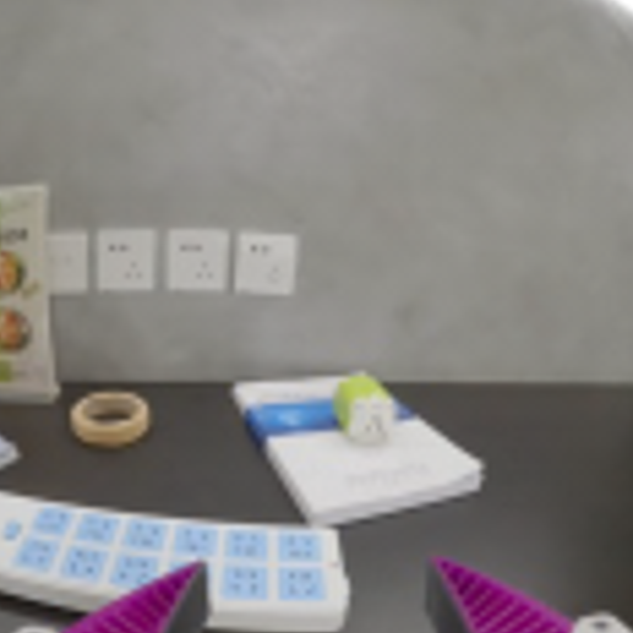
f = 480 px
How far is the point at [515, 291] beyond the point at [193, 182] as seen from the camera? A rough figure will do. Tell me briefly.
The point at [515, 291] is 16 centimetres farther back.
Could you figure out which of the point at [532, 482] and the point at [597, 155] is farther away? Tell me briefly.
The point at [597, 155] sits farther back.
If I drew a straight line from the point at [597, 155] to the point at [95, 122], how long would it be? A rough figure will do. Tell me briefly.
88 centimetres
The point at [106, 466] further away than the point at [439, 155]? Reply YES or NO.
NO.
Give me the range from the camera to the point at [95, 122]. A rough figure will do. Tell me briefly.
Its depth is about 59 centimetres.
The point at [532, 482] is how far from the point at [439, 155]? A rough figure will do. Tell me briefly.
roughly 51 centimetres
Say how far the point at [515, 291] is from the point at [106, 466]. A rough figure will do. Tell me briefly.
Straight line: 71 centimetres.
